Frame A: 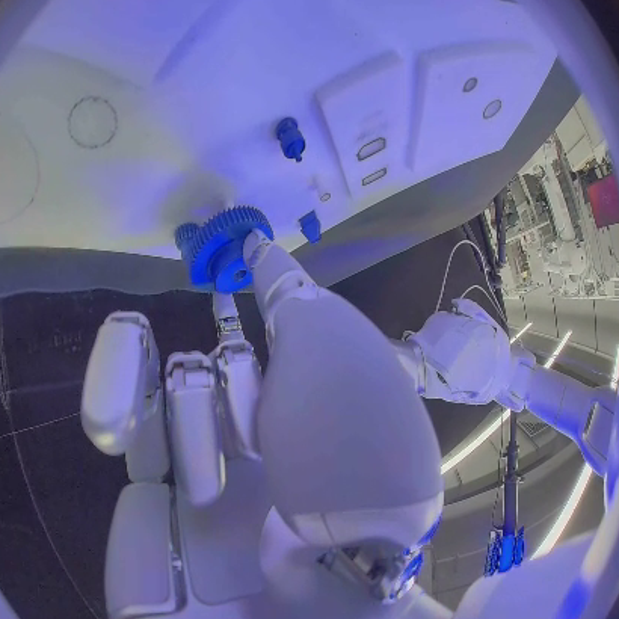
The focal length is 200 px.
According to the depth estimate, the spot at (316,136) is 11.9 centimeters from the camera.
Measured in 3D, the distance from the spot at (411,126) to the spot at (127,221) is 21.1 centimeters.
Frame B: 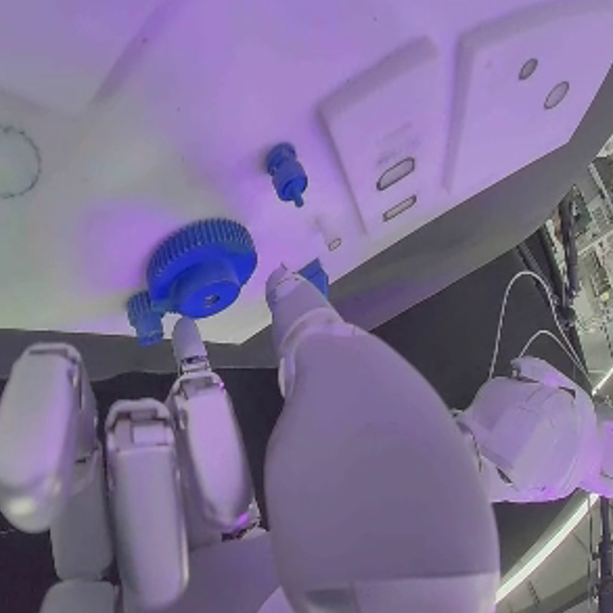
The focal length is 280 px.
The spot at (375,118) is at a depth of 11.0 centimeters.
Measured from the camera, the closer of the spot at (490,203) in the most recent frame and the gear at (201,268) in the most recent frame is the gear at (201,268) in the most recent frame.
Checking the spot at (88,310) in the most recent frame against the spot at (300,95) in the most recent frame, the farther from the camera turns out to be the spot at (88,310) in the most recent frame.
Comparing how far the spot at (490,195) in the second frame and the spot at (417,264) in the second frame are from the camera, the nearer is the spot at (490,195) in the second frame.
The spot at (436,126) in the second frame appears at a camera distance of 13.0 centimeters.
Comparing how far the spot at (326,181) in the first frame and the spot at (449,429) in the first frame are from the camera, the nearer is the spot at (326,181) in the first frame.
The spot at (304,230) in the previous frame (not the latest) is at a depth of 21.2 centimeters.
